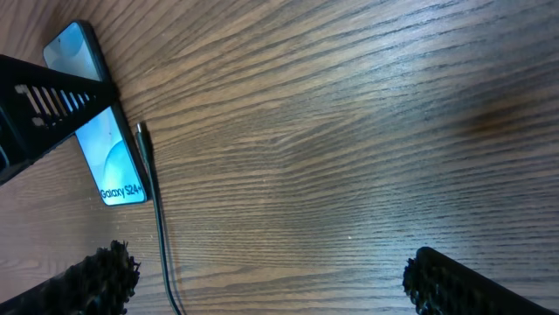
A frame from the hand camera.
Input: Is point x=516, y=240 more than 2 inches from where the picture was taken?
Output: yep
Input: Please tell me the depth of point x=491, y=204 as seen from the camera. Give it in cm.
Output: Point x=491, y=204 lies at roughly 12.8 centimeters from the camera.
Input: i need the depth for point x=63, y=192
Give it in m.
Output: The depth of point x=63, y=192 is 0.340 meters.
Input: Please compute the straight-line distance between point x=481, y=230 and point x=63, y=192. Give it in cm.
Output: A straight line from point x=481, y=230 to point x=63, y=192 would be 41.2 centimeters long.
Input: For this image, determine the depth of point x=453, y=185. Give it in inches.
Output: The camera is separated from point x=453, y=185 by 5.2 inches.
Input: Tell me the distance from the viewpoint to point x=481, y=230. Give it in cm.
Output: Point x=481, y=230 appears at a camera distance of 13.3 centimeters.
